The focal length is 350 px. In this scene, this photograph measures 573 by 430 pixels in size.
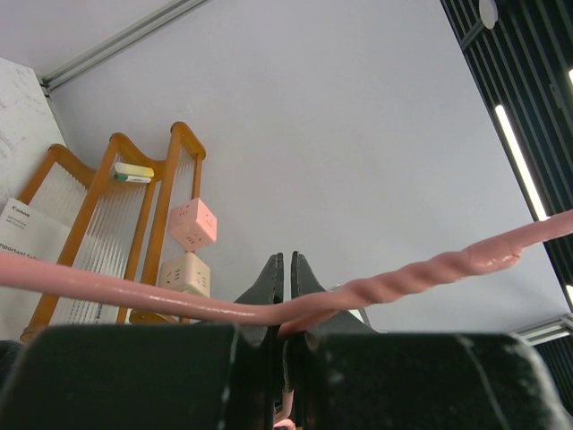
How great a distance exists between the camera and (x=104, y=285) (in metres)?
0.07

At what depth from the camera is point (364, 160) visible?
2.636ft

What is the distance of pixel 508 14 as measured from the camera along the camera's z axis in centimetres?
224.8

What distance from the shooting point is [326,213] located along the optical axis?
82.9 cm

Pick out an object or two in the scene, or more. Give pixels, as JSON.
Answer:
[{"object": "pink hanger", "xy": [430, 272]}]

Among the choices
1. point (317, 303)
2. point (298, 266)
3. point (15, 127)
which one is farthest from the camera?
point (15, 127)

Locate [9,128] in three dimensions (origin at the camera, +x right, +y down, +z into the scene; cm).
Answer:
(-58.4, -18.2, 71.6)

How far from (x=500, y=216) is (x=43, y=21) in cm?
106.1

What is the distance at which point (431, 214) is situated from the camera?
2.588 ft

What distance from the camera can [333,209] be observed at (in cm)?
82.5

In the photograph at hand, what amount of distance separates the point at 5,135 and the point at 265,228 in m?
0.57

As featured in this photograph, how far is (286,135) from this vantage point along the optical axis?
829 millimetres

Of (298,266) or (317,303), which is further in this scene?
(298,266)

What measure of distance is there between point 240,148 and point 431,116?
443 millimetres

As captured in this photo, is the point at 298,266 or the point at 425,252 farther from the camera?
the point at 425,252

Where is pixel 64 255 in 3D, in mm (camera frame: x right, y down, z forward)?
(-348, 60, 530)

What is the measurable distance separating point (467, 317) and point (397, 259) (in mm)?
208

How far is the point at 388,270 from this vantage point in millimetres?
818
